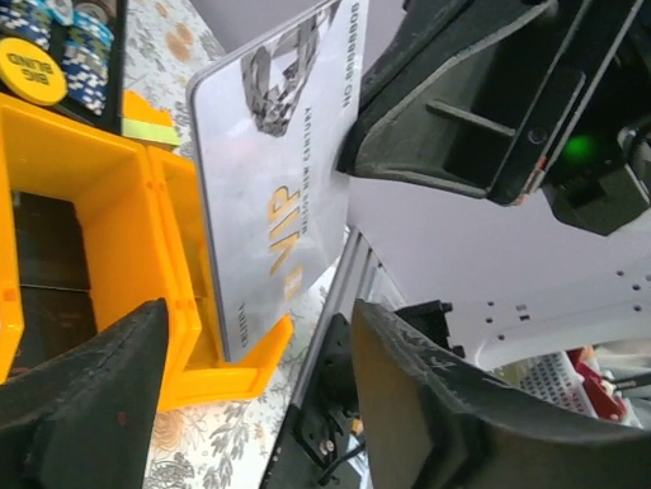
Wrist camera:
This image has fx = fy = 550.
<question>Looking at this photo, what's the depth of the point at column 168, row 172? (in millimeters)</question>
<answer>roughly 398 millimeters</answer>
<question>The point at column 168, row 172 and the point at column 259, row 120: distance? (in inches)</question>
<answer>roughly 12.4 inches</answer>
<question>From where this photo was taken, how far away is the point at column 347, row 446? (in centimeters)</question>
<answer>roughly 56.7 centimeters</answer>
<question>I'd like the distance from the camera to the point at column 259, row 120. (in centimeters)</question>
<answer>roughly 10.4 centimeters</answer>
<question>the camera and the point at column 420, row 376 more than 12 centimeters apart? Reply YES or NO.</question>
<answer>NO</answer>
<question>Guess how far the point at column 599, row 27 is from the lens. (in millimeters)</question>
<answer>roughly 195 millimeters</answer>
